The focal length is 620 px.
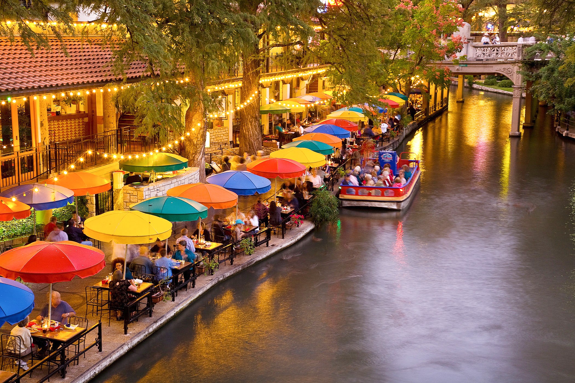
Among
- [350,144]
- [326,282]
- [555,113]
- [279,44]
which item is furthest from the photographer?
[555,113]

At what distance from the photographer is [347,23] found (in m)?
27.3

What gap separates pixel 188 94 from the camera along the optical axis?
1919 centimetres

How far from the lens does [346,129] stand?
3033cm

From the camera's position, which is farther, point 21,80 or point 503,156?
point 503,156

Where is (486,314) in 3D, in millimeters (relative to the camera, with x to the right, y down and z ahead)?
(4376, 2700, 13664)

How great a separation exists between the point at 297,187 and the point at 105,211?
20.9 ft

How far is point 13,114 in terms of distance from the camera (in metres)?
18.2

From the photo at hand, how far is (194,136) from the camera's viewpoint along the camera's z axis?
21.8 m

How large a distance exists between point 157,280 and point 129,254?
1.44 meters

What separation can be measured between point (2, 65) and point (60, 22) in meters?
2.84

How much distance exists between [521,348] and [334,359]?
3709 mm

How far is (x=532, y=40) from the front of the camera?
4278cm

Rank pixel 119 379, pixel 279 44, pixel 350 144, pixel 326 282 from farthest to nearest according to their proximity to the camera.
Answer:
1. pixel 350 144
2. pixel 279 44
3. pixel 326 282
4. pixel 119 379

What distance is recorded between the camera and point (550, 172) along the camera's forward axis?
30.1 metres

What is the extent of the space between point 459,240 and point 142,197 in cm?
973

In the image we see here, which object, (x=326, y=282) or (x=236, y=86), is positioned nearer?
(x=326, y=282)

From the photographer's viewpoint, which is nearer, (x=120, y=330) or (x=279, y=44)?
(x=120, y=330)

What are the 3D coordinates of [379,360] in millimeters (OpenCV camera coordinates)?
(1690, 3106, 11461)

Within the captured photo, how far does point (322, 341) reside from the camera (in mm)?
12188

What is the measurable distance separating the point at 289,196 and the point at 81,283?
26.2ft

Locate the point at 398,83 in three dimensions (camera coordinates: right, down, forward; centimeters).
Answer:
(797, -776, 4462)

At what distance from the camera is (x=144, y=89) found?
1777 cm
